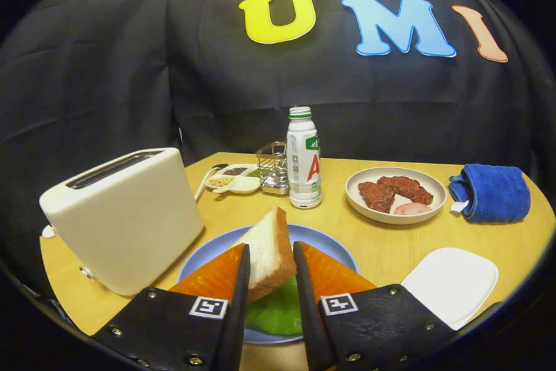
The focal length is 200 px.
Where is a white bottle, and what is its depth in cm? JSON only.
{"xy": [303, 159], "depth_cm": 34.5}
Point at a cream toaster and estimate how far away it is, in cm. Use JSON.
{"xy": [126, 216], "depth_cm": 17.8}
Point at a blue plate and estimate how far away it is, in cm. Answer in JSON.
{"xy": [328, 245], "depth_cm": 22.2}
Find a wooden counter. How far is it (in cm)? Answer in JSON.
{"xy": [382, 245], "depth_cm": 23.3}
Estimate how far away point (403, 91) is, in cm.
49.0
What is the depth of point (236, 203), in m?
0.439
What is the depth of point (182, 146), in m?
1.027
